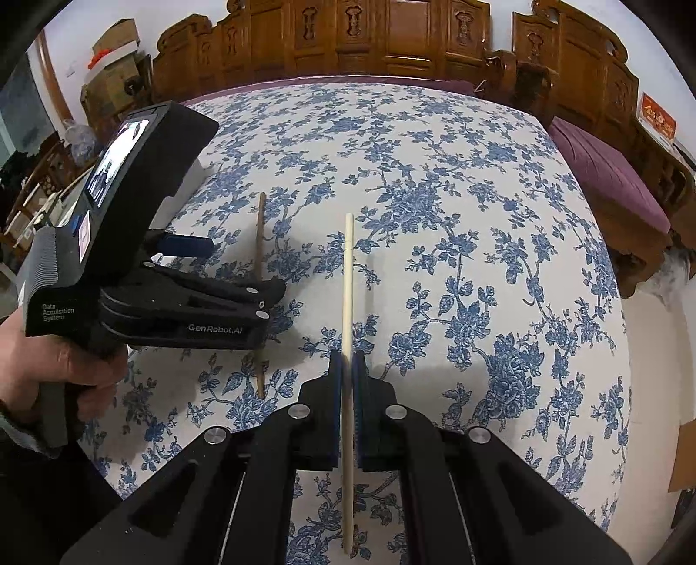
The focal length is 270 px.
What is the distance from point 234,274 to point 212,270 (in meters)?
0.03

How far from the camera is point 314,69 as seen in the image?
3.073ft

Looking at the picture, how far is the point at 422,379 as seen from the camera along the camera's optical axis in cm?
15.8

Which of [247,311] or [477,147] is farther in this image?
[477,147]

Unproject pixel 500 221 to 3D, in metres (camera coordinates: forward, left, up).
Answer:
(0.223, -0.149, 0.070)

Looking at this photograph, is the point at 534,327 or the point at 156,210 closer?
the point at 156,210

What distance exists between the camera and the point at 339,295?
7.68 inches

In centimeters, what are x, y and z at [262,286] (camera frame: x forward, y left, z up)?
(16.9, 5.4, 0.4)

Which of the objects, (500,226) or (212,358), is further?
(500,226)

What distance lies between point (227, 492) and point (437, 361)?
0.470 ft

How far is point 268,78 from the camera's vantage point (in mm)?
1016

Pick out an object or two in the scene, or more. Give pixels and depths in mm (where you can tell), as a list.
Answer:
- purple cushion (609, 178)
- cream chopstick (348, 278): 145 mm
- blue floral tablecloth (457, 226): 221 mm

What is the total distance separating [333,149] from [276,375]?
277 millimetres

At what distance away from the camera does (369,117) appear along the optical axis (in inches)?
14.09

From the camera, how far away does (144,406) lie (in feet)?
0.51

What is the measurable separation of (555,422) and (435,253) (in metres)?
0.16

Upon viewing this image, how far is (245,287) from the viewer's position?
5.90 inches

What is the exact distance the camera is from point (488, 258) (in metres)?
0.20
